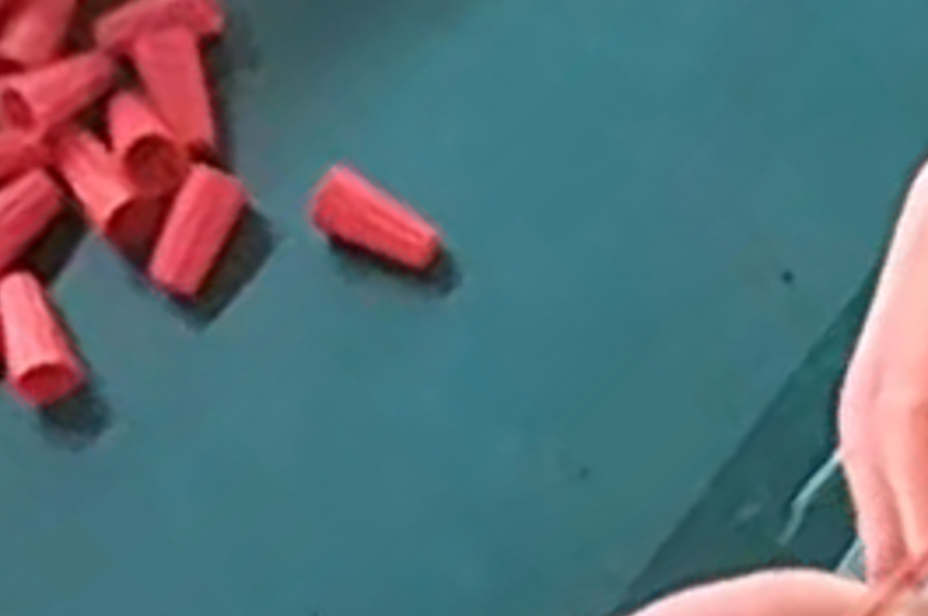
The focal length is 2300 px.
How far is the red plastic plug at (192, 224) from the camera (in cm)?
41.7
